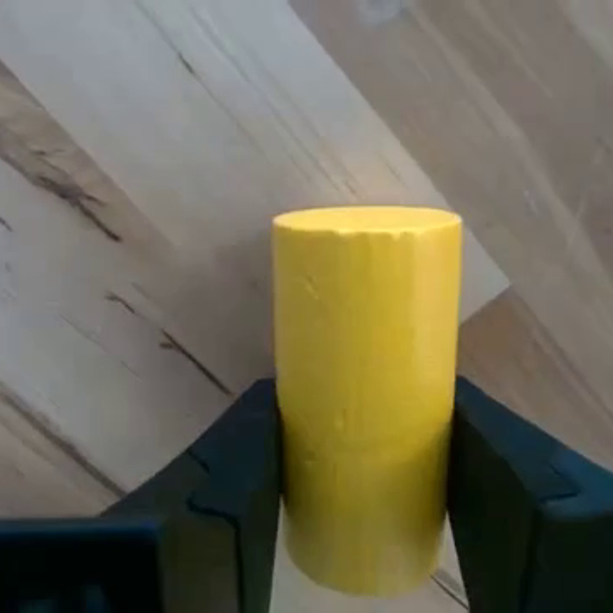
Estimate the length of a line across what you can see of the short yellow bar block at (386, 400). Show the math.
Physical size ≈ 2.8 cm
Opposite edges: (279, 395), (452, 404)
Size in pixels = sqrt((452 - 279)^2 + (404 - 395)^2) = 173 px
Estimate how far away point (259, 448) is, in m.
0.078
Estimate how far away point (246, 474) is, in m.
0.071
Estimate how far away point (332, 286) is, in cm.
7.8
